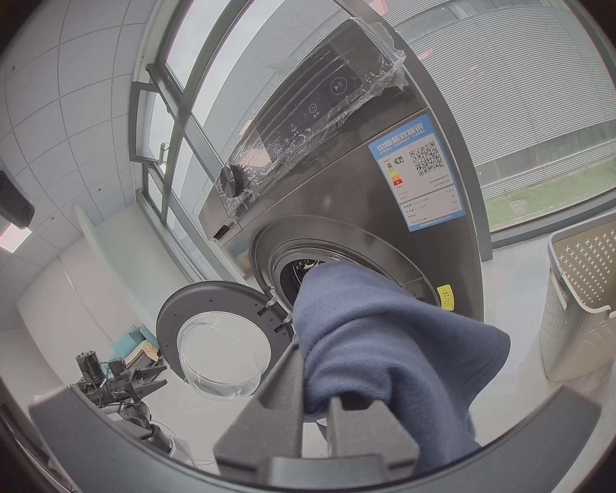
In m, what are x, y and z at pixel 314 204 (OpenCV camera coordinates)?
(0.009, -0.059, 0.245)

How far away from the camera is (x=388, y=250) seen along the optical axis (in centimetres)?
22.9

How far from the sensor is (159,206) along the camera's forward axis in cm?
293.6

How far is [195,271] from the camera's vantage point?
3465 millimetres

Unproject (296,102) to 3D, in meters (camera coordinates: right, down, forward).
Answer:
(-0.014, -0.164, 0.170)

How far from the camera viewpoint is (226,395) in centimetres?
41.5

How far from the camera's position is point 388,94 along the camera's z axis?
12.4 centimetres

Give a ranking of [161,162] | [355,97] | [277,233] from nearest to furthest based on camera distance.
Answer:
[355,97] → [277,233] → [161,162]

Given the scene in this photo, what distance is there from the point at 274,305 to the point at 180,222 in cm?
268.7

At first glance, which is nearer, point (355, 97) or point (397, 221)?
point (355, 97)

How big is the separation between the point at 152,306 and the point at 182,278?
2.786 feet

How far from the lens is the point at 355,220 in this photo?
0.747ft

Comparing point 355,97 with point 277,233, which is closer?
point 355,97

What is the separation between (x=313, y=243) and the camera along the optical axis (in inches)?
12.07

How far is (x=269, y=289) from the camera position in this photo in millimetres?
518

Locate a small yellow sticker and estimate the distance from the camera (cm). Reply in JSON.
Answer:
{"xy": [446, 297], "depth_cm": 21.1}

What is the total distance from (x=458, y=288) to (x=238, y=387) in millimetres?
632

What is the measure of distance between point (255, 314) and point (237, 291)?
0.277ft
